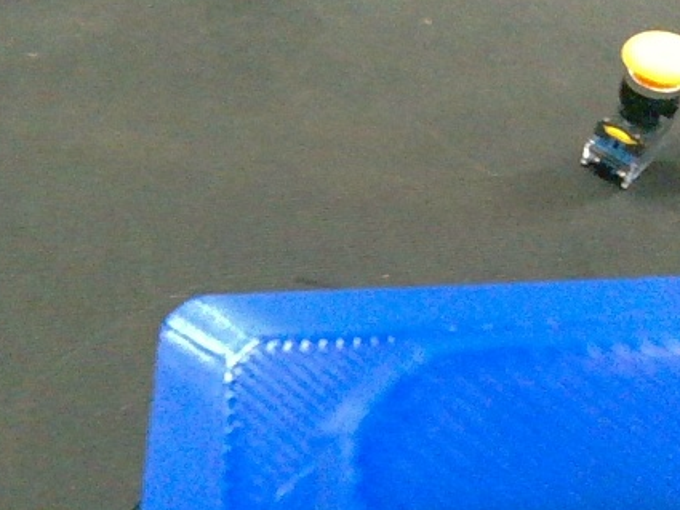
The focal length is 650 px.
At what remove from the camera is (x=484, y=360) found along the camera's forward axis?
0.069 metres

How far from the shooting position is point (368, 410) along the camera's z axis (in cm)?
6.4

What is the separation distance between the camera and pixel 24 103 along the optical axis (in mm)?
435

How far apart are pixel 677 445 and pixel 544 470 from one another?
0.047 feet

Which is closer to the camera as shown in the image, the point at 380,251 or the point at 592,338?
the point at 592,338

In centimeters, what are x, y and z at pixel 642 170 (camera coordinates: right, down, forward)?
(17.6, -4.9, 37.2)

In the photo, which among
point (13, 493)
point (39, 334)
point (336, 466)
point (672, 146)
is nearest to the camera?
point (336, 466)

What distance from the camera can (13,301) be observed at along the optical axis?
33.4cm

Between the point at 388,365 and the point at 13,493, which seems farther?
the point at 13,493

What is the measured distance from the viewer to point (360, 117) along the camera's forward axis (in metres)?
0.416

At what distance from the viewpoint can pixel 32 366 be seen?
31.0 cm

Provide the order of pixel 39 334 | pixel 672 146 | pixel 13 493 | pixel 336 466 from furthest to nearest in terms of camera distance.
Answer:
pixel 672 146 > pixel 39 334 > pixel 13 493 > pixel 336 466

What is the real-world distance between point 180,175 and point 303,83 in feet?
0.365

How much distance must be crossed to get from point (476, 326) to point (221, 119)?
37.0 centimetres

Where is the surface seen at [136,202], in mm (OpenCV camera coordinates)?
(-117, -31, 375)

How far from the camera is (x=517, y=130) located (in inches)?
15.86

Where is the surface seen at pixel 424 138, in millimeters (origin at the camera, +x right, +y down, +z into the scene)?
(53, -73, 401)

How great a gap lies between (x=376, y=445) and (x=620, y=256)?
314 millimetres

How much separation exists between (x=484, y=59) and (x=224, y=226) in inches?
8.80

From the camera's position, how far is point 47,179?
15.30 inches

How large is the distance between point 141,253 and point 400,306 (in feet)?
0.979

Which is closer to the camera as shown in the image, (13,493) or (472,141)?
(13,493)

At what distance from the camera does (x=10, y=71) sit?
45.8 cm
